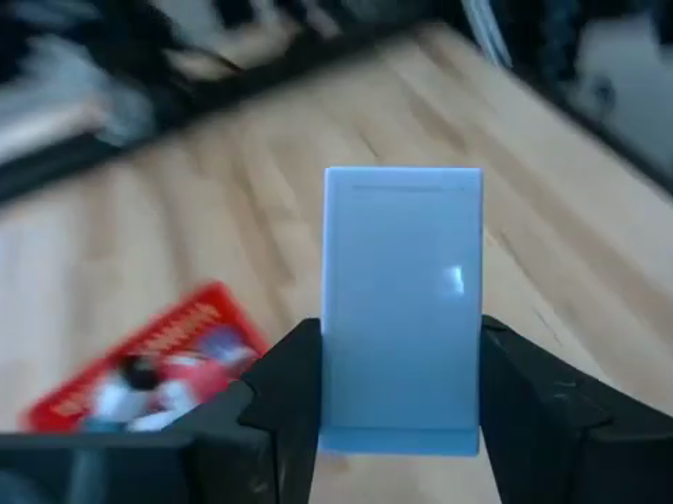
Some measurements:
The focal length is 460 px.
Estimate the distance from the camera to the point at (407,363).
(A) 162 millimetres (B) 95 millimetres
B
Please report the distance between the lens and the pale blue block at (403,301).
(A) 97 millimetres (B) 170 millimetres
A
Of the point at (567,304) and the point at (94,184), which is a longer way from the camera?
(A) the point at (567,304) (B) the point at (94,184)
B
The point at (363,178) to the pale blue block at (403,301), how far in mm?
28 millimetres.
Please determine how far apart the point at (407,363) and the point at (368,294) are. Measure in mm.
17 millimetres.
Work out how far the point at (567,304) is from the point at (94,184).
(A) 822 millimetres (B) 491 millimetres
B
From the point at (204,277), how far is the point at (334,140)?
(A) 423 millimetres (B) 193 millimetres
B
